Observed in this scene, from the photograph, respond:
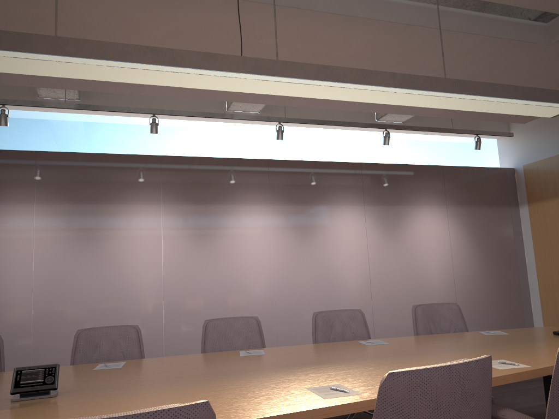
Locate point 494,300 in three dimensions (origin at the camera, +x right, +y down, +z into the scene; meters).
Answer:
(3.61, 1.53, 8.14)

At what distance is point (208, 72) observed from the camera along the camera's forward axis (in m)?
2.73

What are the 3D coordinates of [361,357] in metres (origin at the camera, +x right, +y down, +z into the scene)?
(0.50, 0.90, 2.95)

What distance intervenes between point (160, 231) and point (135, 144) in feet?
4.51

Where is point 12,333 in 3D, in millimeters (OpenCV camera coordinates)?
(-3186, 1477, 5783)

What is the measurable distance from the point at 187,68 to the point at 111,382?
1743mm

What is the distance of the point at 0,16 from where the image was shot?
326 cm

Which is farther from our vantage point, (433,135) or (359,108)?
(433,135)

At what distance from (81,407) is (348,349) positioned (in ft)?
5.88

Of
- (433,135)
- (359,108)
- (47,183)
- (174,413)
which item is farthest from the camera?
(433,135)

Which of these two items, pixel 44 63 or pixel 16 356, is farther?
pixel 16 356

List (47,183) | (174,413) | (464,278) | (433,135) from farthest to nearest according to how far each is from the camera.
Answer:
(433,135) → (464,278) → (47,183) → (174,413)

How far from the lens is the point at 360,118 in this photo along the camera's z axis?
309 inches

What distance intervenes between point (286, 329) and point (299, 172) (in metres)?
2.33

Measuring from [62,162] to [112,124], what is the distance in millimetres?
961

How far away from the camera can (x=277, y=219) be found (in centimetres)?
710

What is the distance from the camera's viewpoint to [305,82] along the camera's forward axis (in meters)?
2.92

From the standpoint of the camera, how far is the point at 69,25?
343 centimetres

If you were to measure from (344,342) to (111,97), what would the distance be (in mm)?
4774

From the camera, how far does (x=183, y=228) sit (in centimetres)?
664

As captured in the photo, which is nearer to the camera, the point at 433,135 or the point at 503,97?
the point at 503,97

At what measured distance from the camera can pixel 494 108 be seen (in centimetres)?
354

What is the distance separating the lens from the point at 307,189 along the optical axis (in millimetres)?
7336
